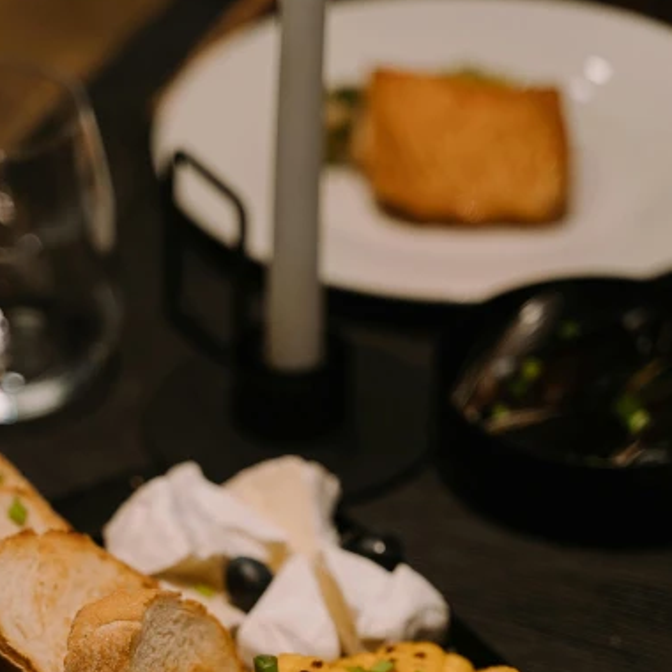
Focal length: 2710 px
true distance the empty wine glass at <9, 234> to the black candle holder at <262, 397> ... 10.8 cm
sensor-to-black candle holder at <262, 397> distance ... 93.9 cm
